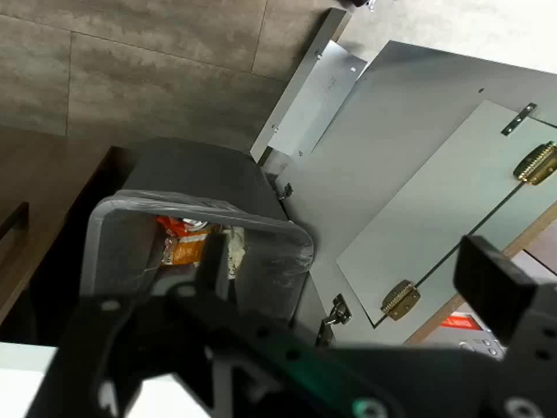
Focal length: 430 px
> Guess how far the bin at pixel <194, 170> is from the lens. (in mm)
about 923 millimetres
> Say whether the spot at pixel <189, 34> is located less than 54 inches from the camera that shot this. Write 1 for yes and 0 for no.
1
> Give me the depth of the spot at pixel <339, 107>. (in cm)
about 102.7 centimetres
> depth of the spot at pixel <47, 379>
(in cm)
about 8.2 centimetres
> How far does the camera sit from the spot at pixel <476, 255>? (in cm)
about 14.7 centimetres
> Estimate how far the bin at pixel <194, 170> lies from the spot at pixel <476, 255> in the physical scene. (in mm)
about 822 millimetres
